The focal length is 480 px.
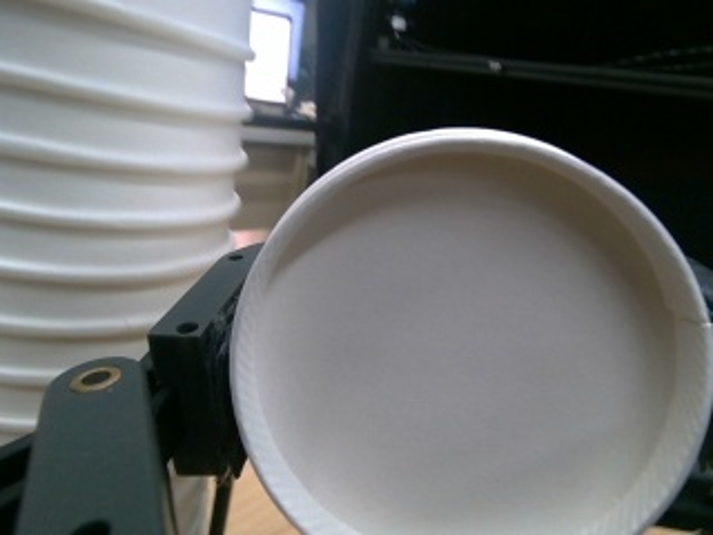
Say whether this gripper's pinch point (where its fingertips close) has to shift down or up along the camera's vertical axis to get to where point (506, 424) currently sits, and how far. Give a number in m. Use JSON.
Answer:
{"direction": "down", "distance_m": 0.019}

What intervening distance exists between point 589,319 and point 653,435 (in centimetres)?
2.1

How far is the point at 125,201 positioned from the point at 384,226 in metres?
0.079

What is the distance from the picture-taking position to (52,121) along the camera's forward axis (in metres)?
0.113

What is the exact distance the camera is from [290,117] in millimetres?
1695

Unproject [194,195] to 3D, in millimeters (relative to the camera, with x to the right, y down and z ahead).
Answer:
(-45, -20, 141)

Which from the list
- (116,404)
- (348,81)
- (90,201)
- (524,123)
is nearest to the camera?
(116,404)

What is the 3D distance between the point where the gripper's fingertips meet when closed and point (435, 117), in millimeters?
1458

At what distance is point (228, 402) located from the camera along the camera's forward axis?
0.079 metres

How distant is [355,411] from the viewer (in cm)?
7.9

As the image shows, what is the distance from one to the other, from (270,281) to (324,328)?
0.038 ft

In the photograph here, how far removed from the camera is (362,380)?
79mm

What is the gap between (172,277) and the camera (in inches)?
5.52

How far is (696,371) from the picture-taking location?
0.070 metres

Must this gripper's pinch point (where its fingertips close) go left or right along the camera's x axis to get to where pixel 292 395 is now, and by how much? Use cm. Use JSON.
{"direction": "left", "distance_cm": 3.1}

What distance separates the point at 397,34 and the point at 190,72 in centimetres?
155.7

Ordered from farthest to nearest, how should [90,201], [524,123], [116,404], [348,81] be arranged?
[348,81]
[524,123]
[90,201]
[116,404]

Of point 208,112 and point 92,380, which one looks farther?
point 208,112

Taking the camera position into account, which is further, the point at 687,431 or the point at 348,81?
the point at 348,81

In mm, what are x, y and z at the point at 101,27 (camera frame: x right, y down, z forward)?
(-56, -53, 111)

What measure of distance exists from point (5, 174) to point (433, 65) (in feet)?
4.772

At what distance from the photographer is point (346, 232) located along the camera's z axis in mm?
79

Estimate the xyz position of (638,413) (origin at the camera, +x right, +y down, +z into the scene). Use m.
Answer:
(0.046, 0.024, 0.075)

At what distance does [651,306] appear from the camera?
0.244ft

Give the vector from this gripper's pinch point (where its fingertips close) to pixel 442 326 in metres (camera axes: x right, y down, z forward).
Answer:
(-0.006, 0.003, -0.033)

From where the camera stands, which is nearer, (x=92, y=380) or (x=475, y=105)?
(x=92, y=380)
